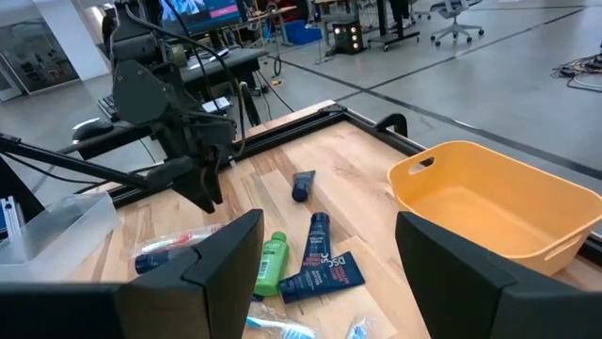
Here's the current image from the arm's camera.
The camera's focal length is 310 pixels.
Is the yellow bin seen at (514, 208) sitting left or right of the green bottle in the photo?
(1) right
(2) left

(1)

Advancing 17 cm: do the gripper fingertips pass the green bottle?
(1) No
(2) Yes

(1)

